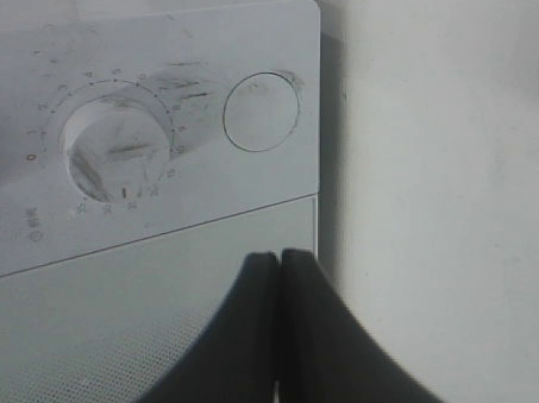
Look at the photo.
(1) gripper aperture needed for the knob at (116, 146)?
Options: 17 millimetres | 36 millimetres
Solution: 36 millimetres
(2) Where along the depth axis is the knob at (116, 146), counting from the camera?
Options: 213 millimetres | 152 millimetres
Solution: 213 millimetres
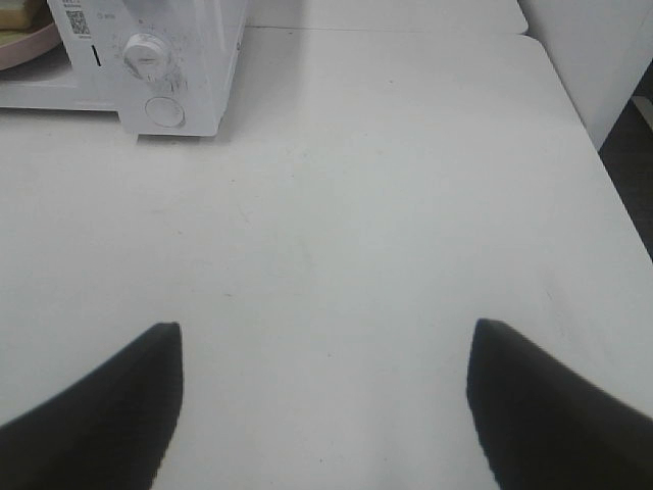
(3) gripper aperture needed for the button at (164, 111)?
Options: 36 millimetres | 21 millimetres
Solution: 36 millimetres
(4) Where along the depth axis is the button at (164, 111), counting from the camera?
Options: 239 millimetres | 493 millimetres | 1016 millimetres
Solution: 493 millimetres
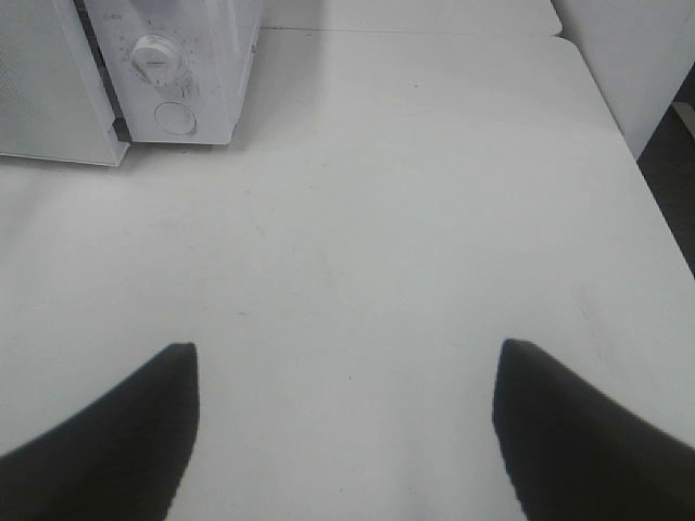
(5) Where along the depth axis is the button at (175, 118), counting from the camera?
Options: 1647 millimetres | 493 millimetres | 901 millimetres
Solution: 493 millimetres
